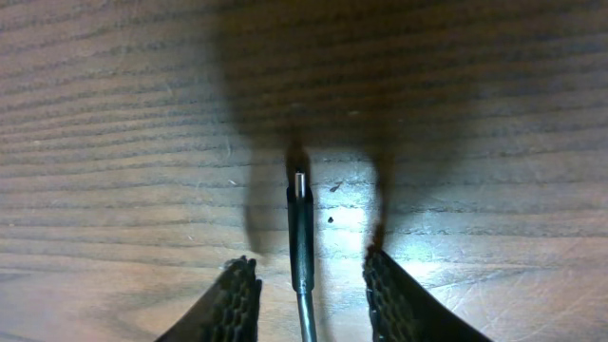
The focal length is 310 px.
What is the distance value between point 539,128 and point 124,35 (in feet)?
0.291

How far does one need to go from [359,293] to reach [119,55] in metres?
0.098

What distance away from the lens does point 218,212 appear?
0.306 feet

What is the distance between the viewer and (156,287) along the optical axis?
0.124 m

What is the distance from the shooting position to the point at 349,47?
6.1cm

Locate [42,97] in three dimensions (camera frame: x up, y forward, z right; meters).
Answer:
(0.018, 0.077, -0.065)

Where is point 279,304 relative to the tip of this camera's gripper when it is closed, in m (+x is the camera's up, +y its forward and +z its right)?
(-0.017, 0.023, -0.008)

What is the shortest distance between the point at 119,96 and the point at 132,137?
0.038 feet

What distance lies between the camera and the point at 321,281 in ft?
0.346

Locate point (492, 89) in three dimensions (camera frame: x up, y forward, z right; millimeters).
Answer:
(16, 61, 38)

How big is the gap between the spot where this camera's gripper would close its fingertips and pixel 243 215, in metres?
0.027

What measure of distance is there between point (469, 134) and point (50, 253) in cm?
15.2

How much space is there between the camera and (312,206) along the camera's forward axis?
8.5 centimetres

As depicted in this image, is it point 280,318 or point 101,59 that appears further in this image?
point 280,318

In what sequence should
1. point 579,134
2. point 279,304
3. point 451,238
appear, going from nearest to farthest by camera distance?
point 579,134 < point 451,238 < point 279,304

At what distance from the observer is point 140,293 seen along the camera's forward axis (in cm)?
12.8

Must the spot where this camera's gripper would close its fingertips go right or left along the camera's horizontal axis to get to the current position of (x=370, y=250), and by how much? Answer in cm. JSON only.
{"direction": "right", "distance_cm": 2.1}

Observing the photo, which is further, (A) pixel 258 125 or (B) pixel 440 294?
(B) pixel 440 294

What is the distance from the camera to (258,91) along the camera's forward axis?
0.227 ft

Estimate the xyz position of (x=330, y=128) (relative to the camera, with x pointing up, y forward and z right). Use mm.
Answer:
(10, 72, 7)

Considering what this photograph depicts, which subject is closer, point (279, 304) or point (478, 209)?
point (478, 209)

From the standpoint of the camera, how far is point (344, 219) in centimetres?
8.7

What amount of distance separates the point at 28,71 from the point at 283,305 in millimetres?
105

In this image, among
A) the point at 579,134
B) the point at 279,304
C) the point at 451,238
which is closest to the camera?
the point at 579,134

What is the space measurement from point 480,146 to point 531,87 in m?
0.015

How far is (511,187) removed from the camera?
7.3 cm

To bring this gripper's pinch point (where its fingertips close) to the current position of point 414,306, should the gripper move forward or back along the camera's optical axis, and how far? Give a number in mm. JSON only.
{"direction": "back", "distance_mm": 32}
